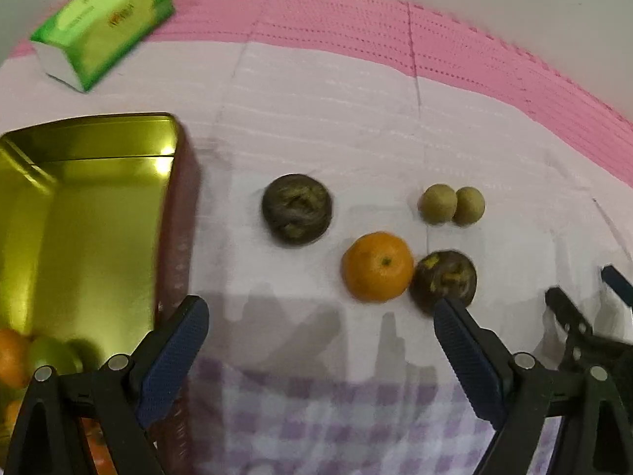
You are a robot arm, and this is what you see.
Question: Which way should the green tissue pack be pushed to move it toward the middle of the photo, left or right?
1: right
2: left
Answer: 1

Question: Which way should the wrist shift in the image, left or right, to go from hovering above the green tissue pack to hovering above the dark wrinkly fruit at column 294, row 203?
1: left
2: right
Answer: 2

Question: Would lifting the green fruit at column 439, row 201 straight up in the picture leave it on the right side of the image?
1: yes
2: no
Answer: 1

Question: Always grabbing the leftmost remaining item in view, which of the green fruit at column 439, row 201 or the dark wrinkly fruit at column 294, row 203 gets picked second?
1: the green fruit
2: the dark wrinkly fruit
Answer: 1

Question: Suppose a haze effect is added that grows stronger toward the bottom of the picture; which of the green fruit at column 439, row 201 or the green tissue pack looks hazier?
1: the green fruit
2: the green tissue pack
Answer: 1

